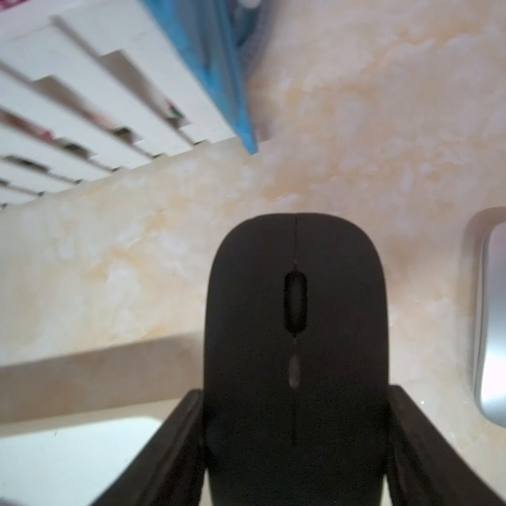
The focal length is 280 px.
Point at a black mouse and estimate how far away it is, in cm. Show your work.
Location: (295, 318)
Endpoints: (204, 359), (388, 359)
Size in the image = 388 - 204 = 184 px
Physical size: about 5.4 cm
Depth = focal length * physical size / size in the image = 280 * 5.4 / 184 = 8.2 cm
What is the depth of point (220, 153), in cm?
20.1
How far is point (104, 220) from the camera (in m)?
0.21
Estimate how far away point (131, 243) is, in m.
0.20
